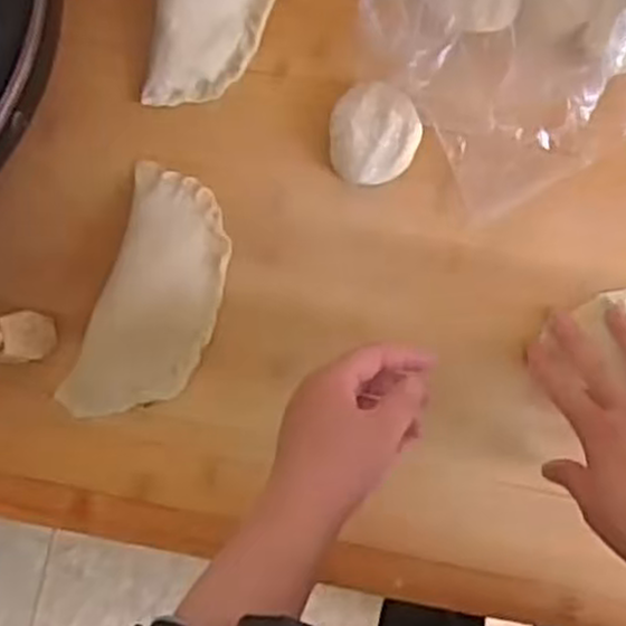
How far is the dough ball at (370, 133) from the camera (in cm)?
57.0
